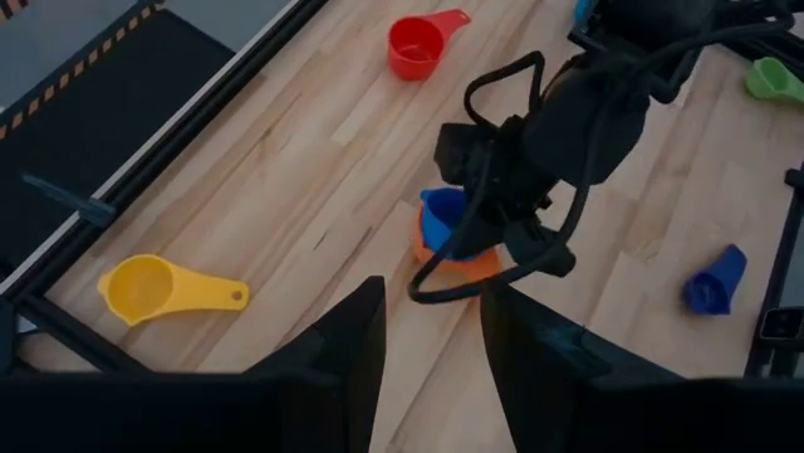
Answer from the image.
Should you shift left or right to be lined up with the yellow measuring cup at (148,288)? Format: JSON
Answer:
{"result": "left"}
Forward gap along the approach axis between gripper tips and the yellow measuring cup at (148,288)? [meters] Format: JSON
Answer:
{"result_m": 0.273}
